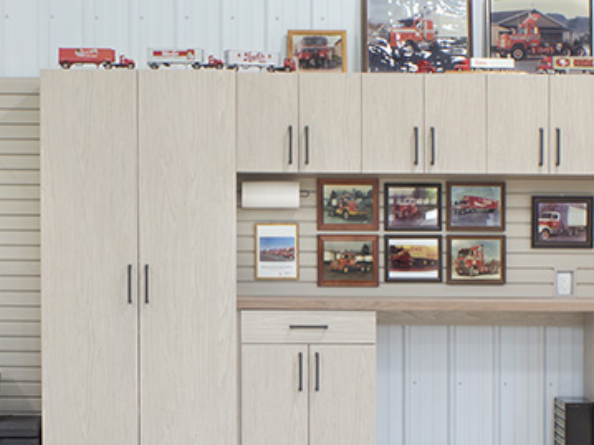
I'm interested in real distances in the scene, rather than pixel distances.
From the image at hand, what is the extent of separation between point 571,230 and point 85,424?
109 inches

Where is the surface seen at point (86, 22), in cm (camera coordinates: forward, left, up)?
(655, 114, 108)

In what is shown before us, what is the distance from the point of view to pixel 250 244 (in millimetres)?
6472

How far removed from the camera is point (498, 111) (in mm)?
6267

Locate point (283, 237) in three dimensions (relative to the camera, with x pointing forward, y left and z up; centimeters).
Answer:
(646, 7, -8)

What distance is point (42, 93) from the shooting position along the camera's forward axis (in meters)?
5.89

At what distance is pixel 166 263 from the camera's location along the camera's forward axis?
19.6 ft

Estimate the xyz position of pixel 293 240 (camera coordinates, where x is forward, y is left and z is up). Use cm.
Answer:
(646, 2, -10)

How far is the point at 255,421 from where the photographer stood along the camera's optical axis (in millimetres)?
5989

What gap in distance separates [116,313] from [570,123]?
2467 mm

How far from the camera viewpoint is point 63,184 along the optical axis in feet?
19.4

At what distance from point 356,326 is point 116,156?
4.79ft

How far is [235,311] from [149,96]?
115 centimetres

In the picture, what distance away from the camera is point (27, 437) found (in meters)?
5.89

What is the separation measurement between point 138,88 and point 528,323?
2434 mm

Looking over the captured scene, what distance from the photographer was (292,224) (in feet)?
21.3

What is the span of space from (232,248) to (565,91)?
1.85 m

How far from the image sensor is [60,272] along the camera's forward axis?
19.4 ft
